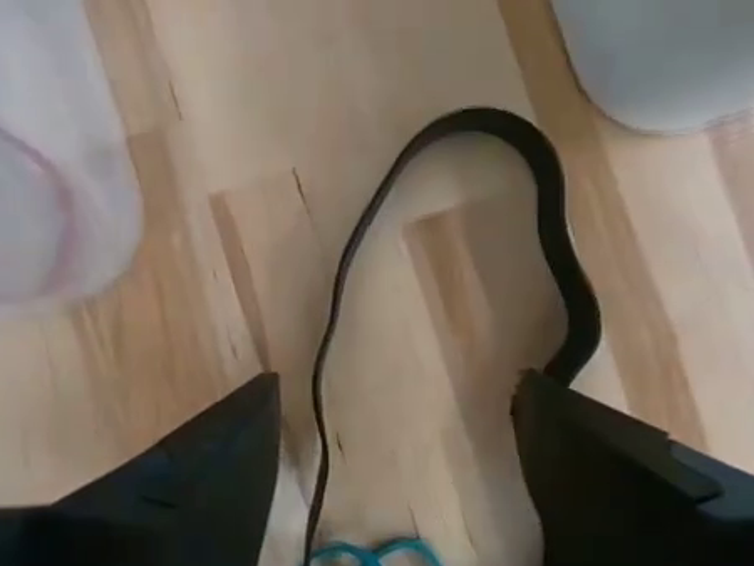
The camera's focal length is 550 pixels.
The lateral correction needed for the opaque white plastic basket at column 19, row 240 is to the left.
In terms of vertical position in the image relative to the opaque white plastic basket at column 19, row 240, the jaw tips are further down.
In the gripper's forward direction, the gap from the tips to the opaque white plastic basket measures 44 millimeters.
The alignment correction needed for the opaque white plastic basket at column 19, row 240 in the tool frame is 99 millimeters to the left and 22 millimeters up.
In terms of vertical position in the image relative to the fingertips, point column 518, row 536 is further down.
